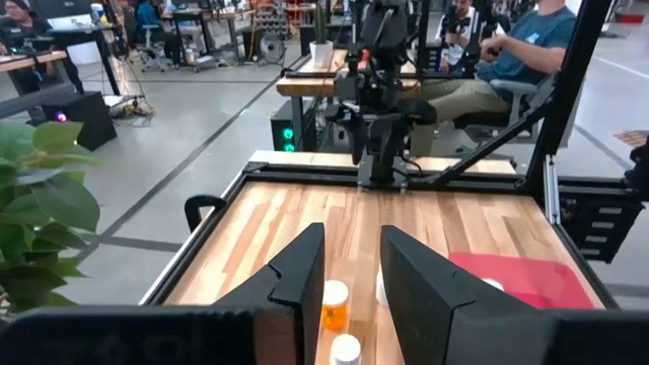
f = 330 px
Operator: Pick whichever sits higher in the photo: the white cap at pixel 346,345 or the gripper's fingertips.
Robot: The gripper's fingertips
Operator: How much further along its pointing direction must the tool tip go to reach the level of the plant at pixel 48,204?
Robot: ~2.3 inches
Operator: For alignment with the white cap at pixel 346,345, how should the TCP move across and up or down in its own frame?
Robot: Right 0.5 inches, then down 10.7 inches
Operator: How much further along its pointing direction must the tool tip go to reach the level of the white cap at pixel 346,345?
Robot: ~8.7 inches
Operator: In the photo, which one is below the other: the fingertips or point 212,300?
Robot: Point 212,300
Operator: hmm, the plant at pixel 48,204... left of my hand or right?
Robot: Left
